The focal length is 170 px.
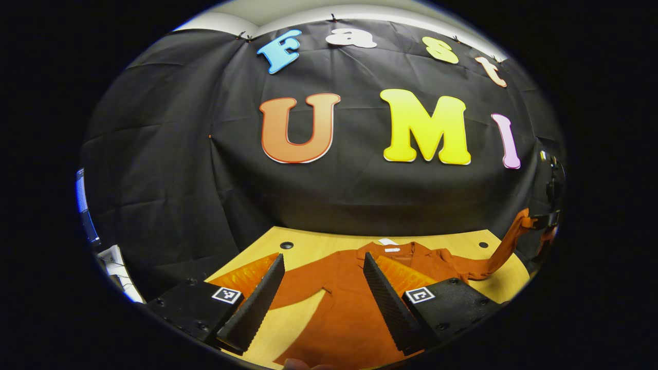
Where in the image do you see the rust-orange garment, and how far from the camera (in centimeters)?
(339, 308), 29.7 centimeters

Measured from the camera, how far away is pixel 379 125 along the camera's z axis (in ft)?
1.697

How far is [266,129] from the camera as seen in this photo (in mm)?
603

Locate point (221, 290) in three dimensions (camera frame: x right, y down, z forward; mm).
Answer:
(-63, 68, 63)

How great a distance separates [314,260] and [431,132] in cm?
65.8

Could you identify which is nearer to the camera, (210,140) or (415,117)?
(415,117)

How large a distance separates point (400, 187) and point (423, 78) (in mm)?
517

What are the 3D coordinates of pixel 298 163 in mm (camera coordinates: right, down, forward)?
(-108, -108, 607)

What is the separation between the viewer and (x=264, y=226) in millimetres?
769

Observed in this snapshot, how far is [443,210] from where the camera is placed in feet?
1.767

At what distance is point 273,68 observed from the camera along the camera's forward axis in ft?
1.780

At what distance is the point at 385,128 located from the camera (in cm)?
51.4

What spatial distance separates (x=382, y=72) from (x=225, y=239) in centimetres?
111.9

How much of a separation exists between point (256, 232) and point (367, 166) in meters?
0.648

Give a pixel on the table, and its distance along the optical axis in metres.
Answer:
[308, 241], 0.648 metres

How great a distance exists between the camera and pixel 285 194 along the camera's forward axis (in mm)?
653

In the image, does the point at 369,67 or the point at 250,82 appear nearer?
the point at 369,67

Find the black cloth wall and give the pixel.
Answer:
(205, 180)

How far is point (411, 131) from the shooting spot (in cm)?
48.8
